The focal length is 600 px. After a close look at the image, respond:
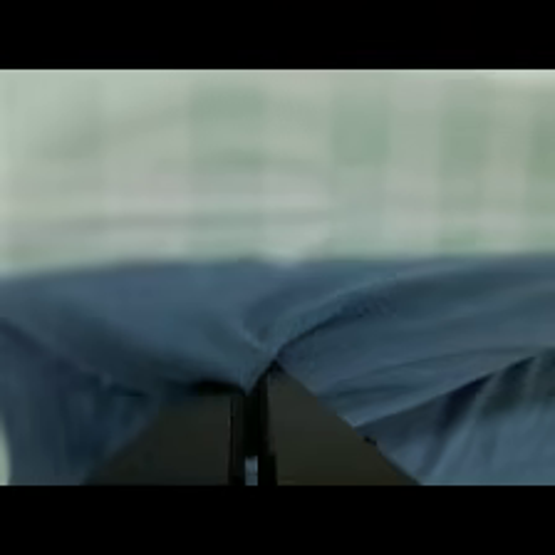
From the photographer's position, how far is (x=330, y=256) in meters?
0.314

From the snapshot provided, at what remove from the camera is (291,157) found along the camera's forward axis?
11.60 inches

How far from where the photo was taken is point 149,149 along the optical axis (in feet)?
0.854

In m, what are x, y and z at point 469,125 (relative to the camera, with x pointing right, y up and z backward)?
(0.123, 0.094, -0.346)

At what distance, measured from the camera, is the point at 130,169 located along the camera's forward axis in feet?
0.847

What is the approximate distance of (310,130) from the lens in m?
0.297

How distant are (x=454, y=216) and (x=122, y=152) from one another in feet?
0.657

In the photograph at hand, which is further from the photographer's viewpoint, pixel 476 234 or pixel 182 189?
pixel 476 234

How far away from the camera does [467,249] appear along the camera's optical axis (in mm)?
362

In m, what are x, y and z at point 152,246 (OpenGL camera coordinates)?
(-0.048, 0.018, -0.269)

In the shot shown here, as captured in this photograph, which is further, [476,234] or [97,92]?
[476,234]

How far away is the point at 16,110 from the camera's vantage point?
0.760 ft

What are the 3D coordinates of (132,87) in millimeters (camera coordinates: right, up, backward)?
(-53, 84, -252)

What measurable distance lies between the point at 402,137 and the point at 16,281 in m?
0.211

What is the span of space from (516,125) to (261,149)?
177mm

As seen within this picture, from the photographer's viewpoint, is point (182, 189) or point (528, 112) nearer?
point (182, 189)

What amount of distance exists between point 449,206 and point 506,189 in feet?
0.157

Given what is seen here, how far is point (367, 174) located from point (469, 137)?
0.250ft

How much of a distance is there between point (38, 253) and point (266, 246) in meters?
0.108

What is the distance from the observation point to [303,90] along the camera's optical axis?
291 millimetres

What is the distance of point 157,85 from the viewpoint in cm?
25.6
